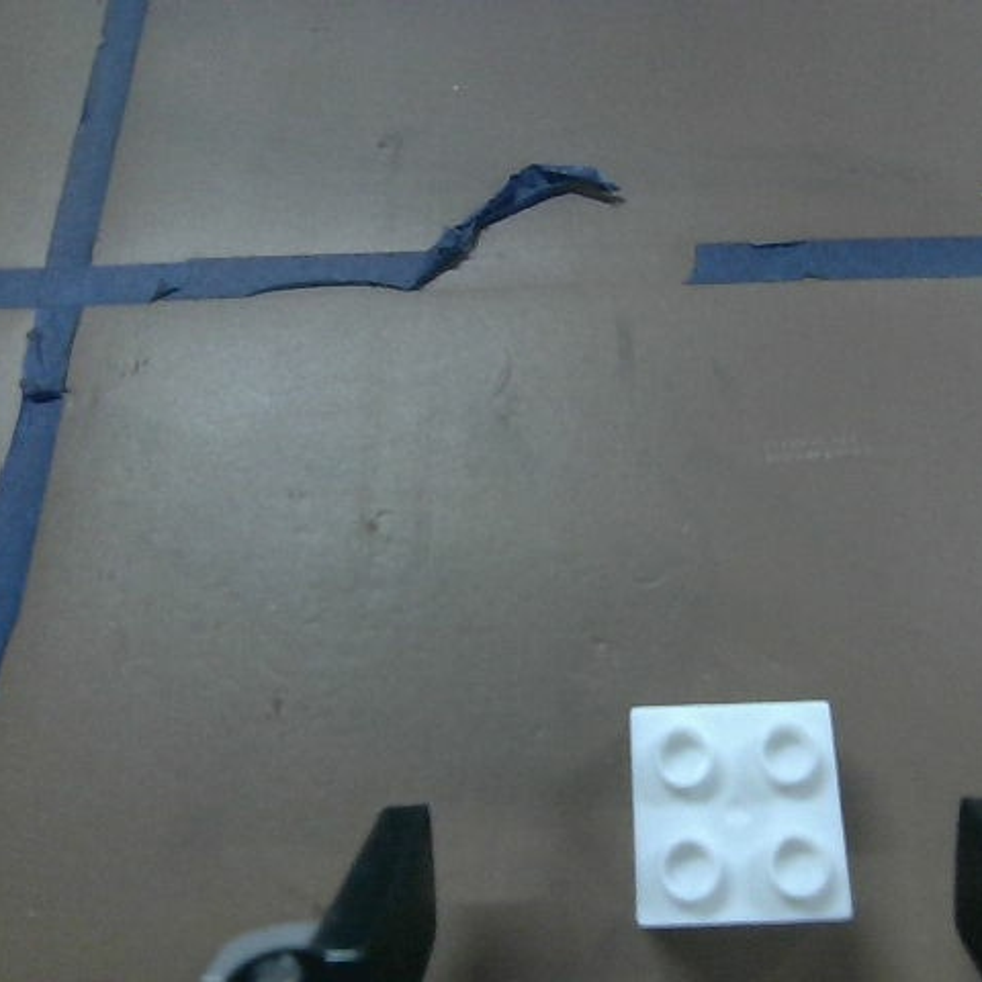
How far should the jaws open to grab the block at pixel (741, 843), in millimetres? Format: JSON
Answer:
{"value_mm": 32}
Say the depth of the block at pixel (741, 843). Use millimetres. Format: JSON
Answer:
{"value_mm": 145}
